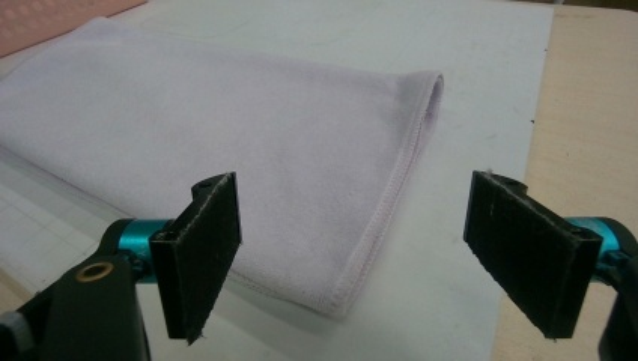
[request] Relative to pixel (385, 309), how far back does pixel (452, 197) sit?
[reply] ~4.2 cm
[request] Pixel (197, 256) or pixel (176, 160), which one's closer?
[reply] pixel (197, 256)
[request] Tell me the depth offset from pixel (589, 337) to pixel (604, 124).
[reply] ~10.8 cm
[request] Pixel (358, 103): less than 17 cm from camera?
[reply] nope
